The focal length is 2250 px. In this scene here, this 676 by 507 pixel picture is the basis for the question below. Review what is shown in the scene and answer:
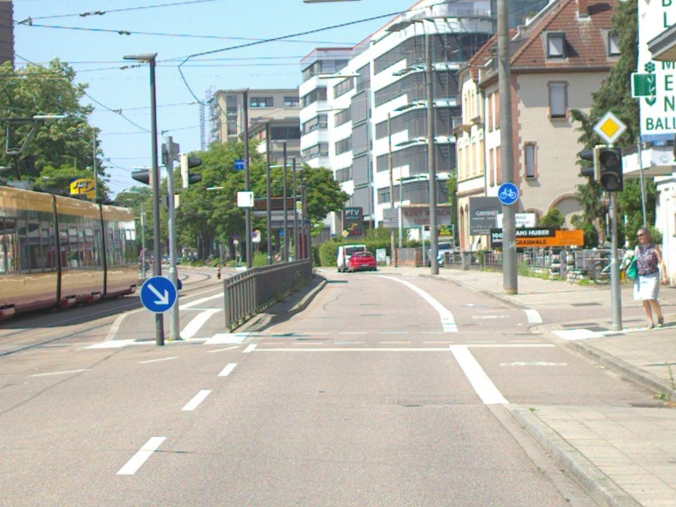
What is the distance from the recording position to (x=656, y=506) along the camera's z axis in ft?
42.2

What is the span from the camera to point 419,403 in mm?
22725

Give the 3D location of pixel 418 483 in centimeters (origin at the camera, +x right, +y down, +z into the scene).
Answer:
(54, 152, 1500)

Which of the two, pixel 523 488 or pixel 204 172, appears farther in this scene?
pixel 204 172

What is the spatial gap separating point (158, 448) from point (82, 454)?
73cm

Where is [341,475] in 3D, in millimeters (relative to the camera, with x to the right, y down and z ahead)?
(29, 1518, 15460)

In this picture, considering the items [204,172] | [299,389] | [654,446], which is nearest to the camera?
[654,446]

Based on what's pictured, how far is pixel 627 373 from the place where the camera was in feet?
91.8

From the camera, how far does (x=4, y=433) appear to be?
19598 mm

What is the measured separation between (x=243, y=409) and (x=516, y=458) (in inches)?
207

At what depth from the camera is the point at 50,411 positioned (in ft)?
71.9

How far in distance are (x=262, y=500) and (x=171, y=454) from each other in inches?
122

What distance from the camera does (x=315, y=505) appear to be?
13692mm

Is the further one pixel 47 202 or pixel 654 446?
pixel 47 202

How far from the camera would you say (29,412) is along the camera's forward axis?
22.0m

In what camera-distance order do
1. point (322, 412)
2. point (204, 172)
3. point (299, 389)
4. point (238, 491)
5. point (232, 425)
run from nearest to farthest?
point (238, 491), point (232, 425), point (322, 412), point (299, 389), point (204, 172)

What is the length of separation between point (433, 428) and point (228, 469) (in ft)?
11.5

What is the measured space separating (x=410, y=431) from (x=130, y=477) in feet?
14.0

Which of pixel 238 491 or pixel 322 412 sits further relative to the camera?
pixel 322 412

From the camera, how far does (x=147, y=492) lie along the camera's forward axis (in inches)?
565

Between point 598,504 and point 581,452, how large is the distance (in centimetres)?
240

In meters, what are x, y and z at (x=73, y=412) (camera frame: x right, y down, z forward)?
(-2.55, 1.52, 21.67)

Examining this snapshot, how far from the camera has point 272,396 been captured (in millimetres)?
23510
